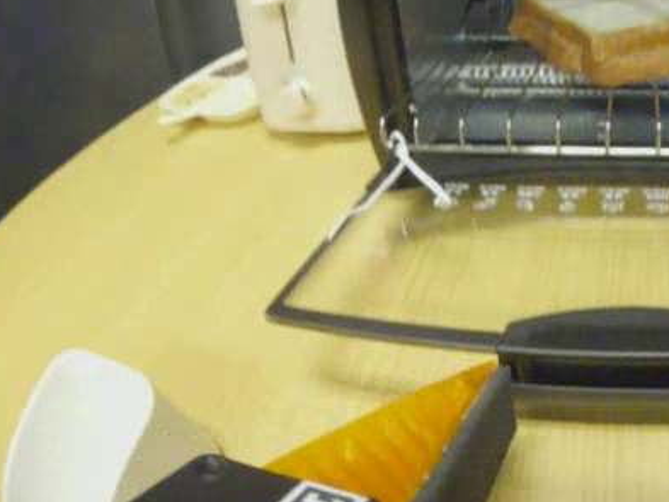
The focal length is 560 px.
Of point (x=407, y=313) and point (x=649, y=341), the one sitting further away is point (x=407, y=313).
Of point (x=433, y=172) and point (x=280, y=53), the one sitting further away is point (x=280, y=53).
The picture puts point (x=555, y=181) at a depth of 10.9 in.
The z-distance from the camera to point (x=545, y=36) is 10.3 in.
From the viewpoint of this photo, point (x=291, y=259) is 11.6 in away.
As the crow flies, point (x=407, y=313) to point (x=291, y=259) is 3.3 in.
